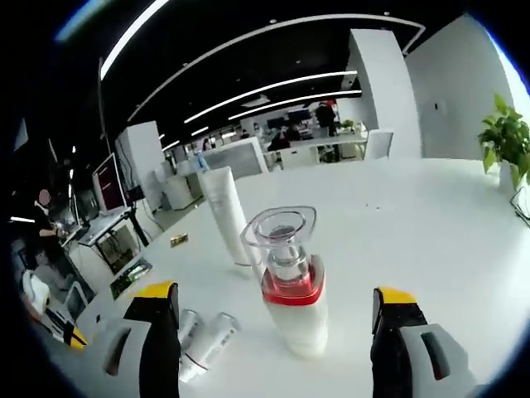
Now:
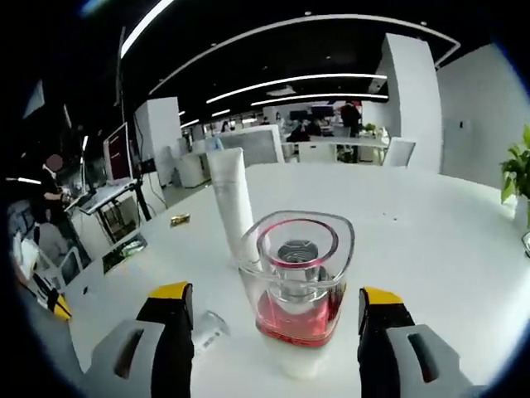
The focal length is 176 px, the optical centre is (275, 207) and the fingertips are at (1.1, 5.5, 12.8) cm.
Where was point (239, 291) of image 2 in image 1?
[244, 291]
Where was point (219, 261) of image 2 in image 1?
[221, 270]
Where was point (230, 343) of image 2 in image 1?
[243, 337]
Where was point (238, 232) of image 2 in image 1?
[237, 239]
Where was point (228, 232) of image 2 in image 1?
[227, 241]
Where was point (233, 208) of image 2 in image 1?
[229, 219]
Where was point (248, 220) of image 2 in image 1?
[244, 227]
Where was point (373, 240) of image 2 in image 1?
[361, 231]
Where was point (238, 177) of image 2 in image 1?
[229, 191]
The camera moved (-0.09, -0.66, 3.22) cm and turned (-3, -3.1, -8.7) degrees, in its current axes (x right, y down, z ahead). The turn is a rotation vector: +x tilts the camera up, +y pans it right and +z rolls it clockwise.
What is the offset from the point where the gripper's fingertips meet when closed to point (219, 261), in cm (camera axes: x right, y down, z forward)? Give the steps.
Same point in image 1: (221, 270)
Lens distortion: too large to triangulate
Estimated depth ≈ 29.2 cm
Right of the camera ≈ -10.1 cm
Down from the camera ≈ 9.7 cm
From the fingertips = (right, down, depth) - fingertips = (-10.1, 9.7, 29.2) - (1.1, 5.5, 12.8) = (-11.2, 4.2, 16.4) cm
Between the fingers? no
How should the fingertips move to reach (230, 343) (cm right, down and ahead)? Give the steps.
Same point in image 1: (243, 337)
Lens distortion: too large to triangulate
Estimated depth ≈ 15.2 cm
Right of the camera ≈ -5.2 cm
Down from the camera ≈ 15.6 cm
From the fingertips = (right, down, depth) - fingertips = (-5.2, 15.6, 15.2) - (1.1, 5.5, 12.8) = (-6.3, 10.1, 2.4) cm
Between the fingers? no
